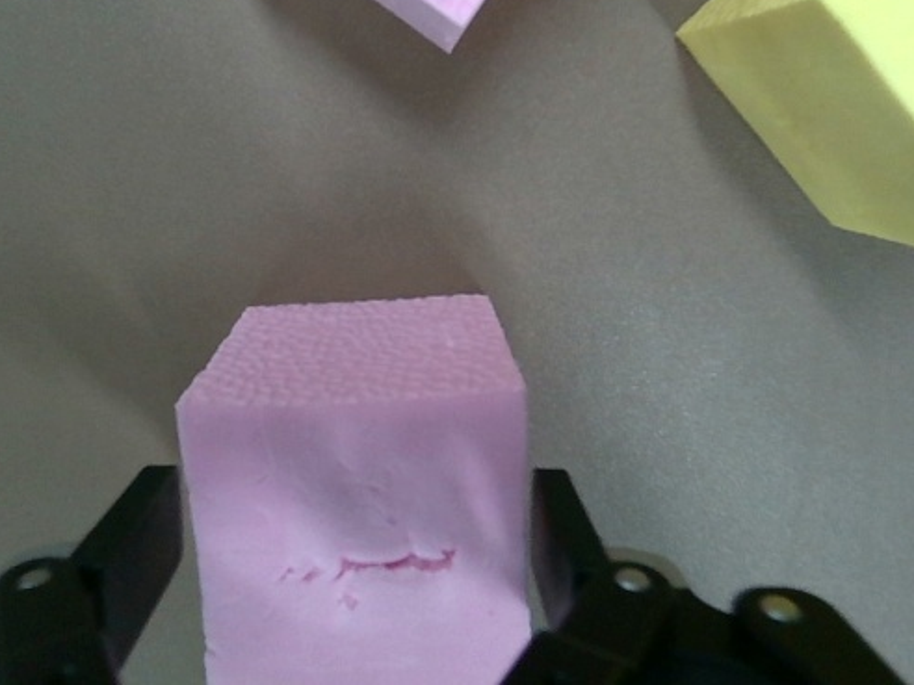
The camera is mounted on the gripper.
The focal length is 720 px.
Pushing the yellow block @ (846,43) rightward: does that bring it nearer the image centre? No
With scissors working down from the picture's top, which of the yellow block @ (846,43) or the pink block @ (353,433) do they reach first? The yellow block
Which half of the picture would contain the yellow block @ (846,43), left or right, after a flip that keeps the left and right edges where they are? Right
